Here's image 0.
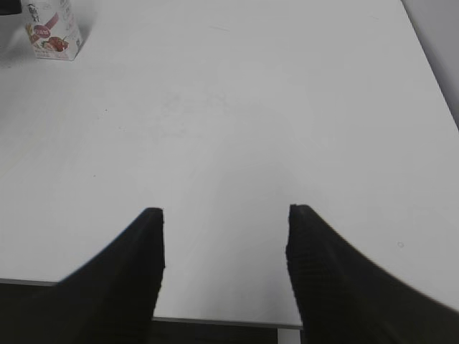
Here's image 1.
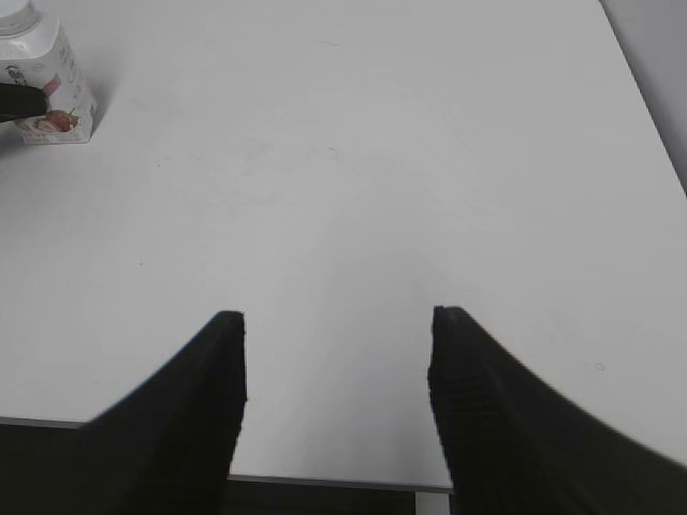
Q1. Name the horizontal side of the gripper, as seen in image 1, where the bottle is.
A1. left

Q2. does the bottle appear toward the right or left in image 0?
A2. left

